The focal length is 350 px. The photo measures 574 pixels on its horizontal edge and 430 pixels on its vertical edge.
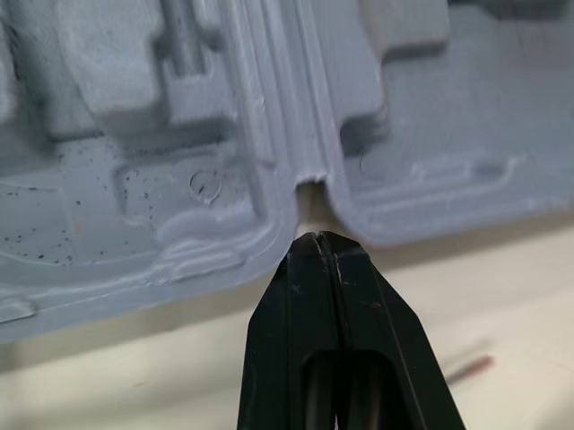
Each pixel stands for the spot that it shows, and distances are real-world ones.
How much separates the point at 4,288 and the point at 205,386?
0.053m

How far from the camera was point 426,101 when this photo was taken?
0.107 meters

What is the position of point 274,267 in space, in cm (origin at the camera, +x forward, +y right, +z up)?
(8.3, -0.3, -1.2)

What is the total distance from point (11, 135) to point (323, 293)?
0.262ft

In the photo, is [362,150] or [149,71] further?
[362,150]

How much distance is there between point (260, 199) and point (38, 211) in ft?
0.183

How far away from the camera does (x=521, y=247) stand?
0.354ft

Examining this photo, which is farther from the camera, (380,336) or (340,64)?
(340,64)

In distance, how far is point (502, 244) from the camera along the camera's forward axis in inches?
4.20

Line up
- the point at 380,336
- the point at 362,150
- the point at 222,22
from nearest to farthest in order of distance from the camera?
the point at 380,336, the point at 222,22, the point at 362,150

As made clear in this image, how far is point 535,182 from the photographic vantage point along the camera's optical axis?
10.3 cm

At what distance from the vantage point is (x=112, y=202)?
0.294 ft

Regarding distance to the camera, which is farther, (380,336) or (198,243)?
(198,243)

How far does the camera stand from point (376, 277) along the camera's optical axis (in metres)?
0.072

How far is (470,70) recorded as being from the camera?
110 millimetres

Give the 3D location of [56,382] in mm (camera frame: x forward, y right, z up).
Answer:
(88, -59, -43)

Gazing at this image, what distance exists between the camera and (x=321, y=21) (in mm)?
86

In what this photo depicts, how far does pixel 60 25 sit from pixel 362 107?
0.073 m

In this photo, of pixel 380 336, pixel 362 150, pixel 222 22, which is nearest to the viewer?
pixel 380 336

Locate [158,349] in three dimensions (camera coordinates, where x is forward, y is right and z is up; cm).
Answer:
(9.2, -3.5, -3.6)

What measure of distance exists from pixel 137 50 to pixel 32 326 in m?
0.065

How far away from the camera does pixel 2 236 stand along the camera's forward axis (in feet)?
0.273

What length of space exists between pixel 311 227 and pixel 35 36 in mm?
82
